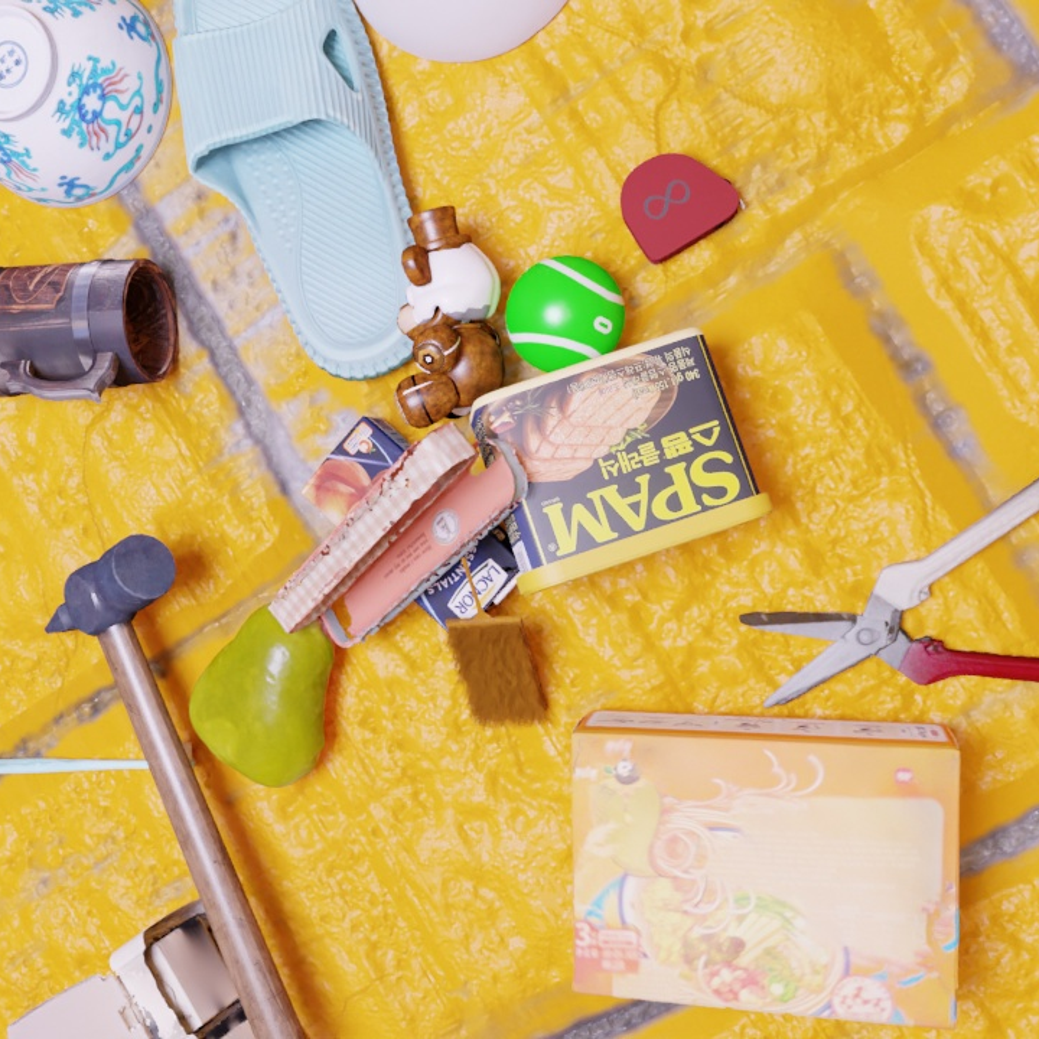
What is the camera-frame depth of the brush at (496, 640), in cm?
73.7
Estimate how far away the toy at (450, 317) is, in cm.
73.3
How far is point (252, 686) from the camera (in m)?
0.77
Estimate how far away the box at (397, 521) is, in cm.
71.0
